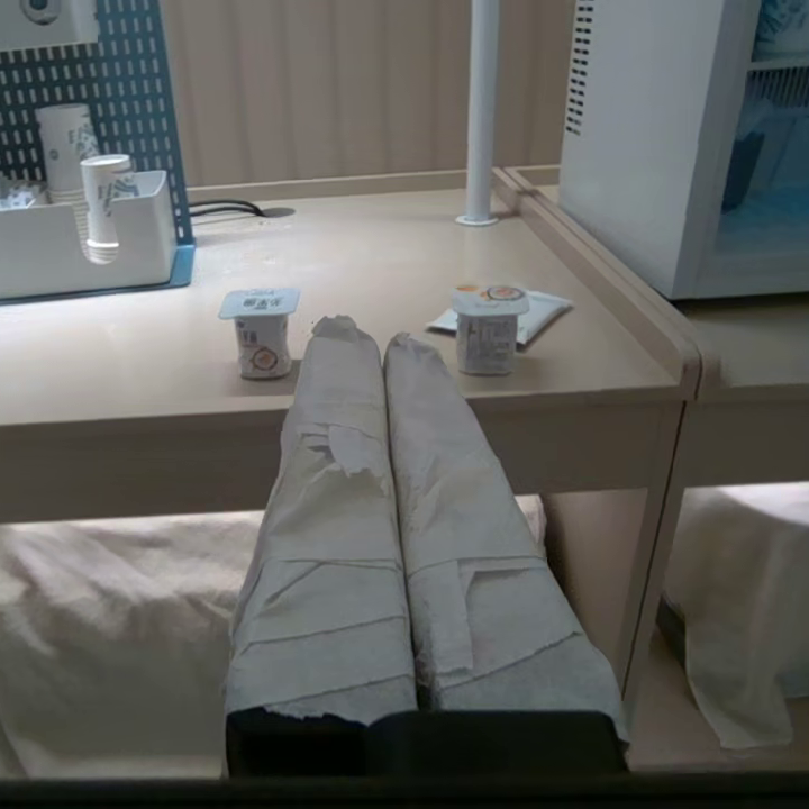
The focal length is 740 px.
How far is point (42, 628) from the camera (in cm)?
85.9
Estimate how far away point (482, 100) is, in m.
0.917
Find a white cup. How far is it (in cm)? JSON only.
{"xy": [66, 121], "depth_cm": 81.3}
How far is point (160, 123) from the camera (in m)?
0.887
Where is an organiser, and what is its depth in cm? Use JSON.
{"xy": [16, 256], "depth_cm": 80.7}
